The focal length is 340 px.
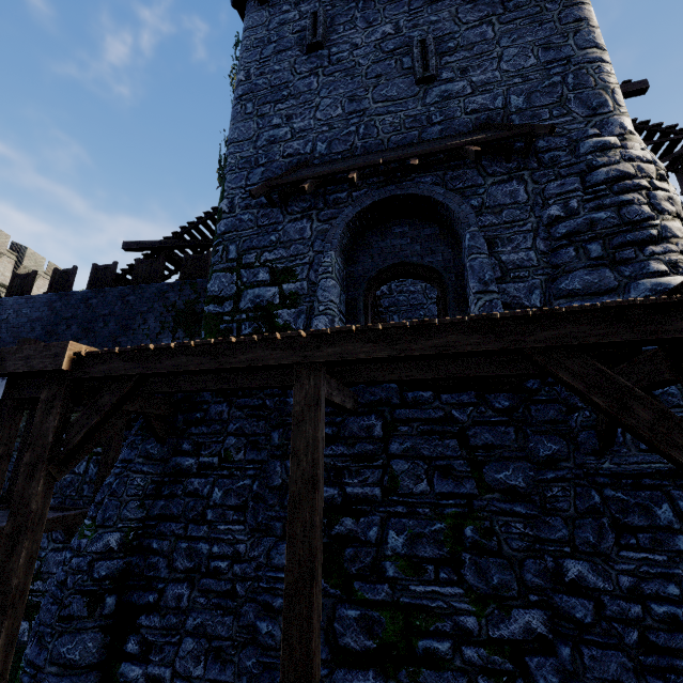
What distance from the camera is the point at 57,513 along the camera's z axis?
30.3ft

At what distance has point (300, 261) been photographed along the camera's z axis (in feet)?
26.6

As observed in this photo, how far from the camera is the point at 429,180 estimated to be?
25.6 feet

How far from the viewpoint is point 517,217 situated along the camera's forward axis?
6.96m

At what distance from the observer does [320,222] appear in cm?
829

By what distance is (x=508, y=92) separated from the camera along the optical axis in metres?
7.93

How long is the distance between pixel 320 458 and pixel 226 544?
3405 mm

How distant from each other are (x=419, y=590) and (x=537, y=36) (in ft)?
39.0

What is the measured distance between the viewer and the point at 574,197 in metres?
6.60

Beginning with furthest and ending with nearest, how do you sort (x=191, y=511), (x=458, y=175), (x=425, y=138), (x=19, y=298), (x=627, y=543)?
(x=19, y=298) > (x=425, y=138) > (x=458, y=175) > (x=191, y=511) > (x=627, y=543)

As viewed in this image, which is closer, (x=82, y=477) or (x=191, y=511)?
(x=191, y=511)

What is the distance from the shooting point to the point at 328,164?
27.9 ft

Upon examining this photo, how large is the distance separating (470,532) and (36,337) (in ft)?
48.1

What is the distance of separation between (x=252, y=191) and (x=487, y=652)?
914 centimetres

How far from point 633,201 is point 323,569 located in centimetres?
827

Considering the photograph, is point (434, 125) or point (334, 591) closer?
point (334, 591)

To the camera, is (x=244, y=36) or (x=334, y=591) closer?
(x=334, y=591)

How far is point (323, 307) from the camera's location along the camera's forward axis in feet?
24.1

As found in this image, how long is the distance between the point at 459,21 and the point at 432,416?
10.3 m

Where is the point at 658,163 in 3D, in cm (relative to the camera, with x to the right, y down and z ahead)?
(616, -346, 663)

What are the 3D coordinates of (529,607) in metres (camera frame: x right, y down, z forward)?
(2.50, 3.55, 4.55)

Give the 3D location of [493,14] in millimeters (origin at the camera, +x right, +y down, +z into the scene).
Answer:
(3888, -8381, 8765)

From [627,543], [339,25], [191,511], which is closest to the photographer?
[627,543]
